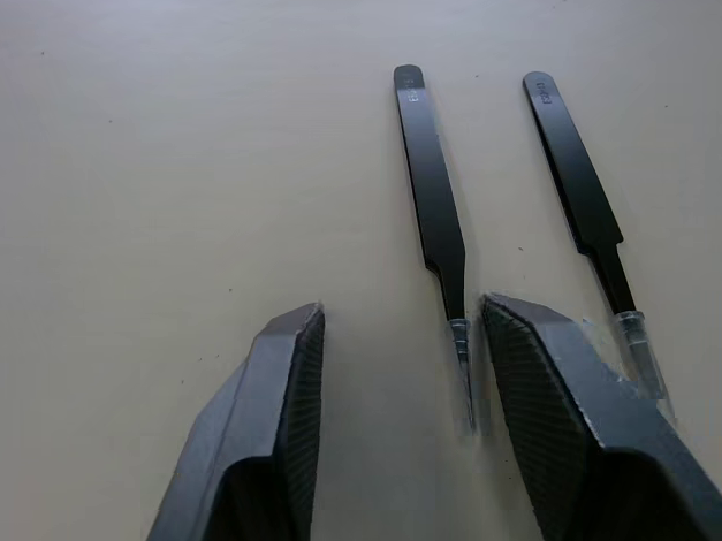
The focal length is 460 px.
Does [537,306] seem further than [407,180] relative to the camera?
No

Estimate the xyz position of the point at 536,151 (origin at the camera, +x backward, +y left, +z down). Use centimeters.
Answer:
(-13.3, -5.2, -3.5)

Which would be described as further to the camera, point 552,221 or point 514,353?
point 552,221

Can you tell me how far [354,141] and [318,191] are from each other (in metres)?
0.022

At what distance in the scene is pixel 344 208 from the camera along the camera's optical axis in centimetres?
12.4

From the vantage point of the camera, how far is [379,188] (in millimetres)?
127

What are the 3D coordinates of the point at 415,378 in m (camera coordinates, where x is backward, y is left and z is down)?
(-0.099, -0.012, 0.024)

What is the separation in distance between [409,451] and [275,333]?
3.9 cm

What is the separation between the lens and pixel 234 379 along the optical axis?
7.0 centimetres

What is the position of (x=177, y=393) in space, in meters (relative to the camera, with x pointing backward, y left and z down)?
(-0.099, 0.040, 0.027)

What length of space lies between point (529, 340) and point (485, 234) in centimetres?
4.9

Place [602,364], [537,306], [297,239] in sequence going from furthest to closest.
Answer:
[297,239], [537,306], [602,364]

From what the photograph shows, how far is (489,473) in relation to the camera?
90mm

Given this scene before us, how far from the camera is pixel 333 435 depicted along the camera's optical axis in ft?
0.309

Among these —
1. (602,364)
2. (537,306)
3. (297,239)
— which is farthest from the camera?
(297,239)

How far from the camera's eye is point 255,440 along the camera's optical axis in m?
0.061

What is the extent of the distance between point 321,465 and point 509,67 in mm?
136

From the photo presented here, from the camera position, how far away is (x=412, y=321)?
0.106 meters

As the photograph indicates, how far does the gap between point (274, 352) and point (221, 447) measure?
0.67 inches

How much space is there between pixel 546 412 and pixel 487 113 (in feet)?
0.333

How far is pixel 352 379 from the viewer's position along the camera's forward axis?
100 millimetres

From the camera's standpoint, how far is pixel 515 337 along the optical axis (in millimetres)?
81

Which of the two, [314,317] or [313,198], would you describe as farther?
[313,198]
